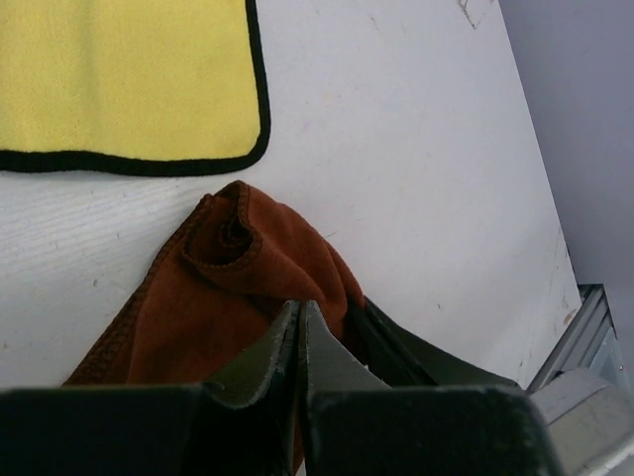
Find the depth of the spot at pixel column 582, row 128.
Maybe 535 mm.

what's the real distance the spot at pixel column 58, row 381 to the spot at pixel column 582, row 128
644 mm

Am I right that the spot at pixel column 58, row 381 is closer to the camera than the spot at pixel column 187, row 79, or not? (yes/no)
yes

what is distance of the spot at pixel column 501, row 127 to the camera
The spot at pixel column 501, row 127 sits about 477 mm away.

distance from the spot at pixel column 501, row 127 to the spot at pixel column 187, row 79?
Somewhere around 391 mm.

